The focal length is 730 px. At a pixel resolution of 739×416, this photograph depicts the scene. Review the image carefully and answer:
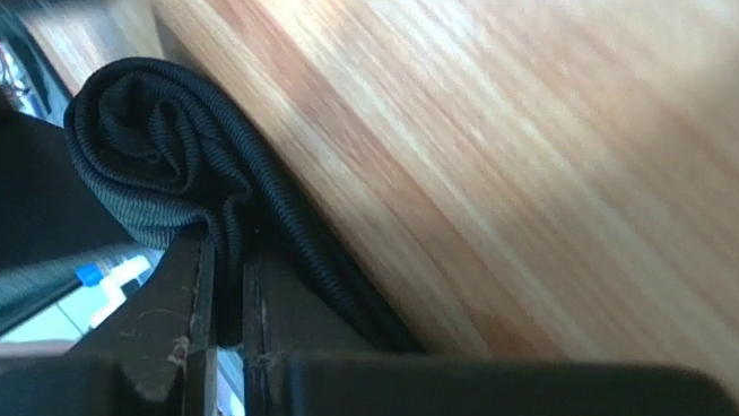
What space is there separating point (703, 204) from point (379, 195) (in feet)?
0.159

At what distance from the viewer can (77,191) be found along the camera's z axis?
18.5 centimetres

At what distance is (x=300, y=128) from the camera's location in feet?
0.348

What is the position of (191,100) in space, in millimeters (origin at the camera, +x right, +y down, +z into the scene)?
(-33, -20, 131)

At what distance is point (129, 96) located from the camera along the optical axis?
13.8 cm

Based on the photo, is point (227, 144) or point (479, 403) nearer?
point (479, 403)

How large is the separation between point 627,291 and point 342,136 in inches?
1.65

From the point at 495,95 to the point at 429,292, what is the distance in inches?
1.70

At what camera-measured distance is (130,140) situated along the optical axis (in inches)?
5.36

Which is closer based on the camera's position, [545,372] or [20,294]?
[545,372]

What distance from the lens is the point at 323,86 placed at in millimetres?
90

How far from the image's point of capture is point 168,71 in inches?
5.26

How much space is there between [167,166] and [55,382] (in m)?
0.106

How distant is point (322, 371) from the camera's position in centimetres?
3.5

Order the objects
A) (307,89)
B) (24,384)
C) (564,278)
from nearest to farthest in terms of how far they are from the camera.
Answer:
(24,384) → (564,278) → (307,89)

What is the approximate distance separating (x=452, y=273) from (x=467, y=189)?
1.8 cm

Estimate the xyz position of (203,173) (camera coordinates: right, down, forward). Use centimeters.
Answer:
(-3.1, -0.6, 13.1)

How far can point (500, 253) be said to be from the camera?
78 mm

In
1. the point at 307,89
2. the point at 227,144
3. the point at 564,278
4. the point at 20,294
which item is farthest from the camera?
the point at 20,294

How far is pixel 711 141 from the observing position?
48 mm

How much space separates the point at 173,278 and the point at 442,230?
4.5cm

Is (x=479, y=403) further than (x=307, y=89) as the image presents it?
No

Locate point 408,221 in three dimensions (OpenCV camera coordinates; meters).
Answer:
(0.004, 0.001, 0.093)
